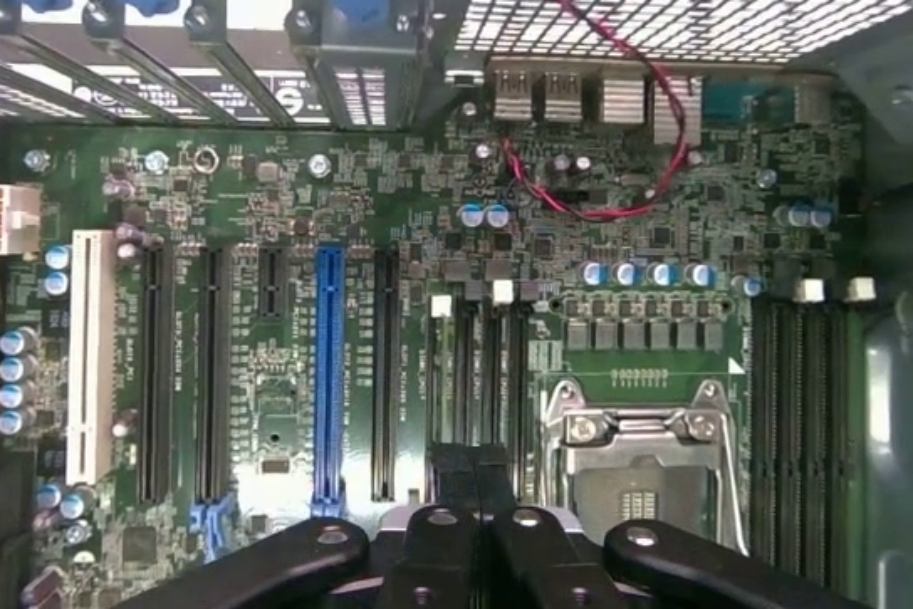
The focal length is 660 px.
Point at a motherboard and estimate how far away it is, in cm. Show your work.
Pixel: (266, 312)
Edge pixels: (16, 361), (846, 329)
Span in pixels = sqrt((846 - 16)**2 + (361 - 329)**2) = 831 px
Physical span ~ 30.8 cm
Depth = focal length * physical span / span in pixels = 660 * 30.8 / 831 = 24.5 cm
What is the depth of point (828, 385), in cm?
25.4
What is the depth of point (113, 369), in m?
0.236
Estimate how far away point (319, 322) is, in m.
0.238
